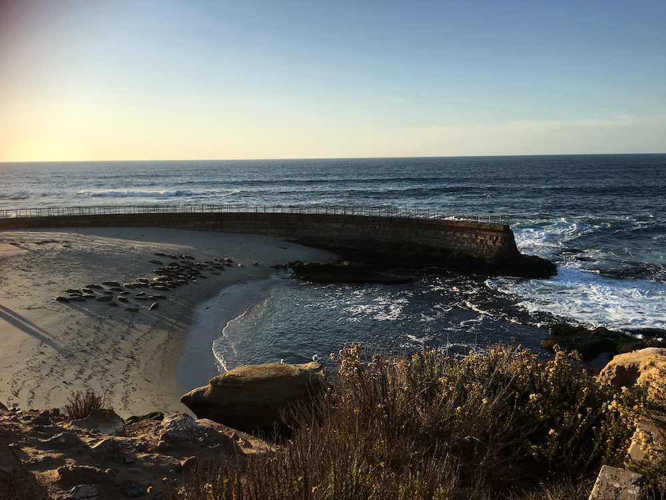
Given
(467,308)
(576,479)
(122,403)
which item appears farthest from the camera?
(467,308)

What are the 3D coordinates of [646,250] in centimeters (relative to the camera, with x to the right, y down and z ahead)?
(2230, 2, 3309)

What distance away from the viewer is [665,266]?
28328mm

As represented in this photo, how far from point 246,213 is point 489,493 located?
35.3 m

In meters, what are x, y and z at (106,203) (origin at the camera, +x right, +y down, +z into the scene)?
(-33.57, -6.87, 69.06)

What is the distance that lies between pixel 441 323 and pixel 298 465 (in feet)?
53.0

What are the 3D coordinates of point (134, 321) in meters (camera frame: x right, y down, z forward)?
(-7.60, 2.75, 17.84)

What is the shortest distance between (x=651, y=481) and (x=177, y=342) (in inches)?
588

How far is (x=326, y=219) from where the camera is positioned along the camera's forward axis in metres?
36.6

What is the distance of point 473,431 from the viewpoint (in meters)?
5.43

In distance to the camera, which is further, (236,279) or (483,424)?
(236,279)

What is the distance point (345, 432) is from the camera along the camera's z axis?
527cm

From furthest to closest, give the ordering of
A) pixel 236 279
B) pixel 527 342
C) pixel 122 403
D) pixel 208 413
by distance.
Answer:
pixel 236 279 > pixel 527 342 > pixel 122 403 > pixel 208 413

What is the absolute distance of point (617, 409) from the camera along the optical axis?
540cm

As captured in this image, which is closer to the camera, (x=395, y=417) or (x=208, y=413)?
(x=395, y=417)

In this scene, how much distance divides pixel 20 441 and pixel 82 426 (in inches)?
56.8

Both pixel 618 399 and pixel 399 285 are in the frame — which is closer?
pixel 618 399

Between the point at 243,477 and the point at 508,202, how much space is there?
62269 millimetres

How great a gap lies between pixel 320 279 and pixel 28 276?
48.4ft

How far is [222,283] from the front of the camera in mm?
24906

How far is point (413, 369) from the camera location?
6406mm

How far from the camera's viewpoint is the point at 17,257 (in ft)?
84.8

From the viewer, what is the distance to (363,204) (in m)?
61.2
